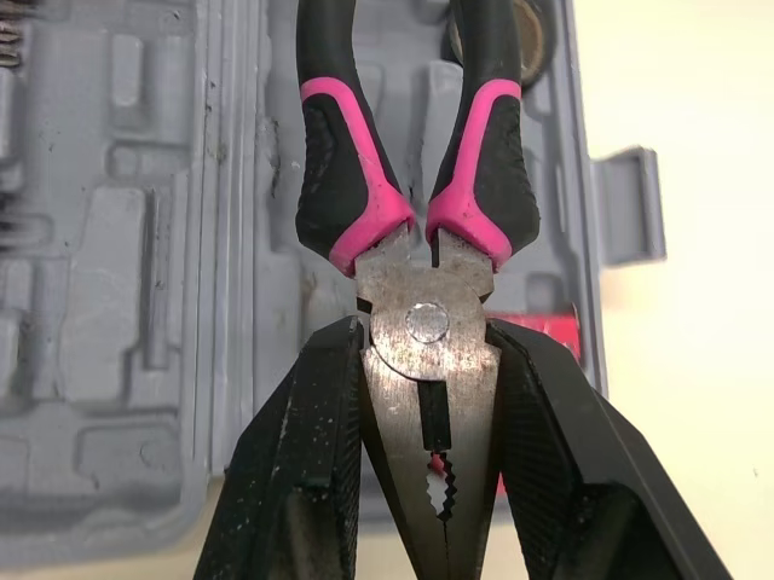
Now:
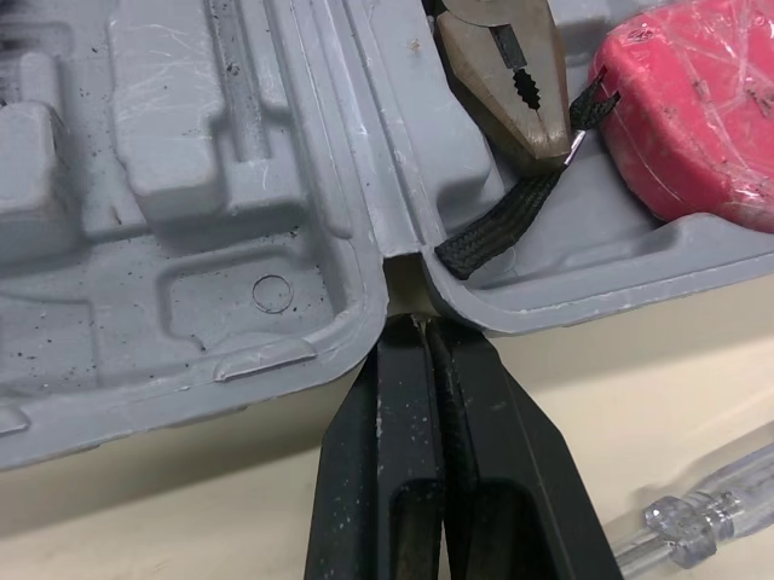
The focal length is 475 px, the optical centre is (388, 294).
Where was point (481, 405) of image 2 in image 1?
on the gripper
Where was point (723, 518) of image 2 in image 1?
out of view
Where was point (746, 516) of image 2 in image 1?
out of view
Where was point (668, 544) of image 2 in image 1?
out of view
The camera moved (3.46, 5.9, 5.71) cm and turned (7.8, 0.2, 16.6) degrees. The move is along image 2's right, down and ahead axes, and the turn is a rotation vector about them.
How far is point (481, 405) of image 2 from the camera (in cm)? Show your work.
Match in image 1: it moves with the camera, so can't triangulate
Depth by eye ≈ 6.6 cm
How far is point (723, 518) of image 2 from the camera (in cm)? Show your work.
Match in image 1: out of view, so can't triangulate
Depth by eye ≈ 9.3 cm
